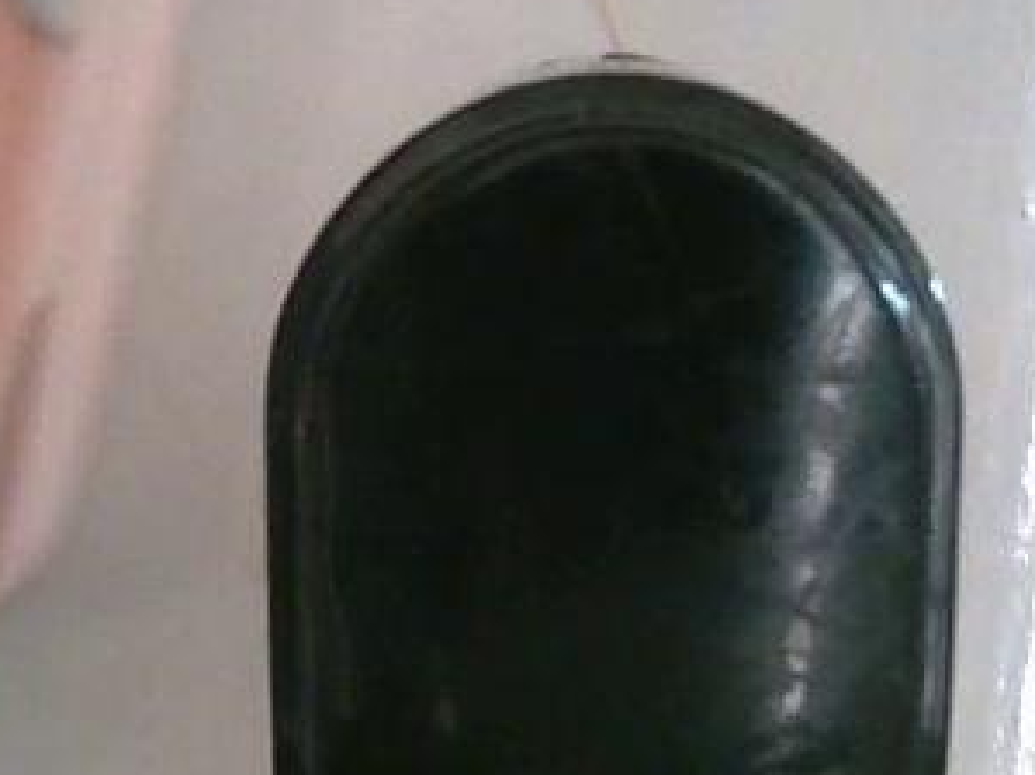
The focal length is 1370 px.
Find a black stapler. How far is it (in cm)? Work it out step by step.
Pixel: (610, 707)
Edges: (271, 698), (946, 698)
Size in pixels = 946 - 271 = 675 px
Real size ≈ 2.5 cm
Depth = focal length × real size / size in pixels = 1370 × 2.5 / 675 = 5.1 cm
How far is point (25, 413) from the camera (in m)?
0.14
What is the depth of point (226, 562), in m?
0.15
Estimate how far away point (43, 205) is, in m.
0.14
